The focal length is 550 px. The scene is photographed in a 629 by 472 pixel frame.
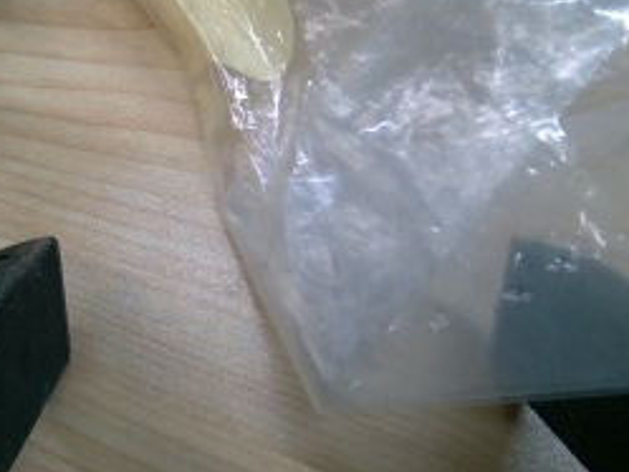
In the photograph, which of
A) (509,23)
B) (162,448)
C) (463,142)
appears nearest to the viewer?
(162,448)

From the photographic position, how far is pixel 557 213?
4.31 inches

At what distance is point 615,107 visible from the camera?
0.415ft

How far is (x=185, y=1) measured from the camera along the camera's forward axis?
0.385ft

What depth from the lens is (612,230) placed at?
0.361 feet

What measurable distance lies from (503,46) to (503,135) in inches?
1.08

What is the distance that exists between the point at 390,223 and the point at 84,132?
0.232ft

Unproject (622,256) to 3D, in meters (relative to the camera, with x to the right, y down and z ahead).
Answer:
(0.055, 0.004, 0.107)

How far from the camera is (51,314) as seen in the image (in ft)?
0.246

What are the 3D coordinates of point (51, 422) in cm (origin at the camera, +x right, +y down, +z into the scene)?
(-4.5, 3.2, 8.9)

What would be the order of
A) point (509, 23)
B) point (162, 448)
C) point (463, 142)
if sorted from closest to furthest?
1. point (162, 448)
2. point (463, 142)
3. point (509, 23)

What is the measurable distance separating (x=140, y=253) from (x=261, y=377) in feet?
0.113

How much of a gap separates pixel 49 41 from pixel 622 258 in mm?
134

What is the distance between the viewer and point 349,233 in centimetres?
10.0

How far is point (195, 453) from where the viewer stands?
0.296 feet

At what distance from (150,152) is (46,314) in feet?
0.176

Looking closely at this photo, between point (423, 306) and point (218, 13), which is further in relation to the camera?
point (218, 13)

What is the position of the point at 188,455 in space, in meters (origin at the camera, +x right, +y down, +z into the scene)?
(-0.021, 0.037, 0.090)

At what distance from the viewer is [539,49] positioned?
5.22 inches

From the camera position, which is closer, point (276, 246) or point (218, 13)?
point (276, 246)

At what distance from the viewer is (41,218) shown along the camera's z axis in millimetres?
107
